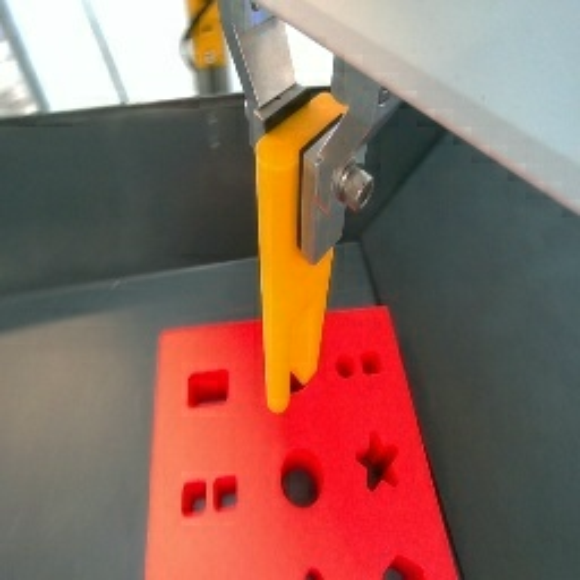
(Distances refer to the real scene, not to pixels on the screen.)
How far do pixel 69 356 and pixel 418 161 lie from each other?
432 mm

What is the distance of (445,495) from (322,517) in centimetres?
12.9

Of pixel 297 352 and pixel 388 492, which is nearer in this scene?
pixel 297 352

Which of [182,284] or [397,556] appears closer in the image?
[397,556]

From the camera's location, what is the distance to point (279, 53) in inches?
4.86

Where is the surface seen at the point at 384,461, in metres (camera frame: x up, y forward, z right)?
(-0.115, 0.314, 0.090)

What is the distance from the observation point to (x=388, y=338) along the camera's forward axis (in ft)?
1.157

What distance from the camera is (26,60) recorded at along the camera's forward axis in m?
0.349

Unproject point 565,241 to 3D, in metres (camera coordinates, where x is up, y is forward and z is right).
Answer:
(0.031, 0.299, 0.241)

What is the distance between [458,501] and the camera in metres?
0.317

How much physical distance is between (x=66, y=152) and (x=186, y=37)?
0.485 ft

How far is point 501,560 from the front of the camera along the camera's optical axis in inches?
11.23

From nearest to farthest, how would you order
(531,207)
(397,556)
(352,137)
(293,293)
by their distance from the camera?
1. (352,137)
2. (293,293)
3. (397,556)
4. (531,207)

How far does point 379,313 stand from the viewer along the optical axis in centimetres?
36.6

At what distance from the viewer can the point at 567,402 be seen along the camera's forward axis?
27.6 cm

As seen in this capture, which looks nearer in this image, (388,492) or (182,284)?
(388,492)

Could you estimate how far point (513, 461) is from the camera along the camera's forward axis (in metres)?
0.294

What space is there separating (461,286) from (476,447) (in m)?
0.117

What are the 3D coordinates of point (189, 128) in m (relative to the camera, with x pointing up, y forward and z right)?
(0.122, 0.355, -0.095)

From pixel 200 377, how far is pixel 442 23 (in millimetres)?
303

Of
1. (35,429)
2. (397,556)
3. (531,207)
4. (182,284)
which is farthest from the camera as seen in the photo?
(182,284)

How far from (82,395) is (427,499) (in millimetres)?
337

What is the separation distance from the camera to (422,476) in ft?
0.969
